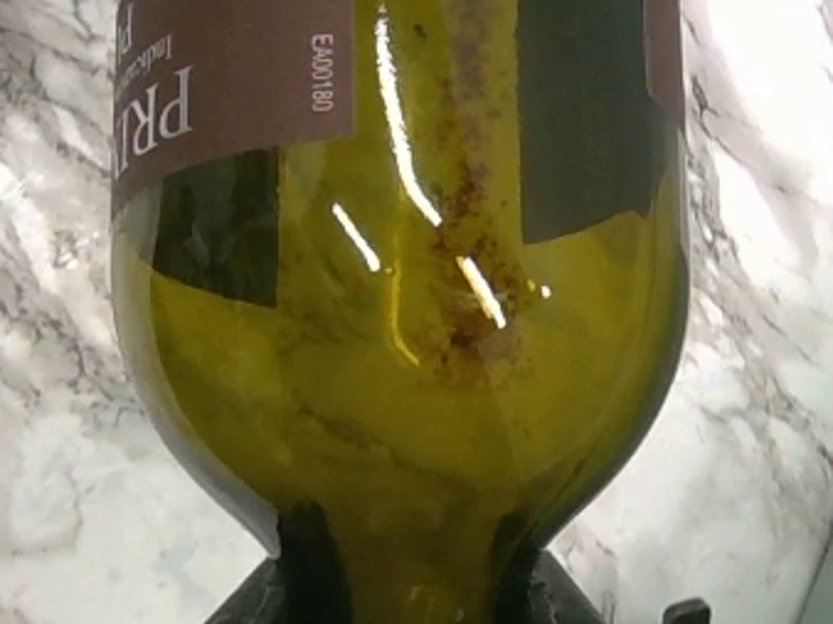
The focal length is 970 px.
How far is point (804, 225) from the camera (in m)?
0.383
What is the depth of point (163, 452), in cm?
30.4
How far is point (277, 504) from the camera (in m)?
0.110
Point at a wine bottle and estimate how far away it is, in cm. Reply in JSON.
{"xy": [400, 275], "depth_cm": 9.7}
